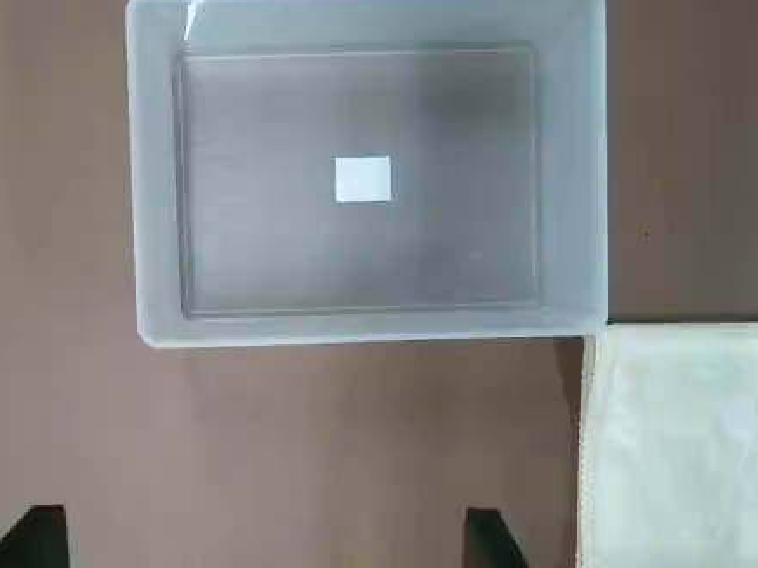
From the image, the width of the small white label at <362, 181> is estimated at 4.6 cm.
